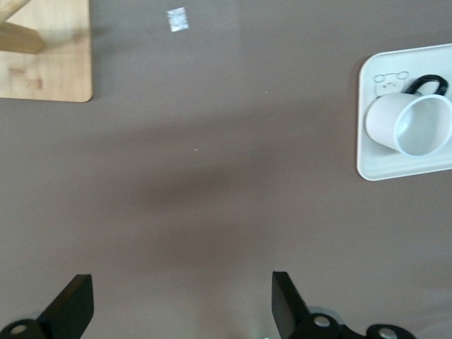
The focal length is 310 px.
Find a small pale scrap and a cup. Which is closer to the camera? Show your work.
Small pale scrap: pixel (178, 20), depth ~ 44.3 cm
Cup: pixel (413, 123), depth ~ 52.0 cm
Compare the depths: 44.3 < 52.0
Closer: small pale scrap
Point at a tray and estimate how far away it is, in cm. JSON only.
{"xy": [369, 165], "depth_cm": 54.1}
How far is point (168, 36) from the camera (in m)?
0.449
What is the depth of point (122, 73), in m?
0.458
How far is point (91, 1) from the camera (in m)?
0.426
